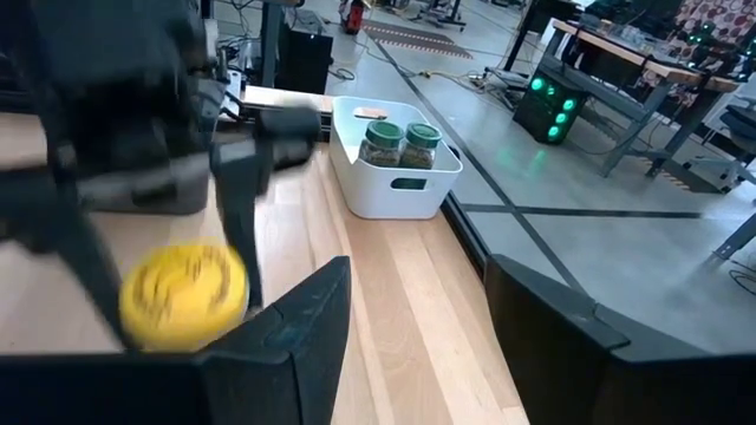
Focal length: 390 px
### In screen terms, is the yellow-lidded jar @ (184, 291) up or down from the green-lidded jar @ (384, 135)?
Down.

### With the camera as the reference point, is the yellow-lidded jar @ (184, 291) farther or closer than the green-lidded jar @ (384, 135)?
Closer.

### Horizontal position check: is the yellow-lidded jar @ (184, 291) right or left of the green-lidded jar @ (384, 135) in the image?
Left.

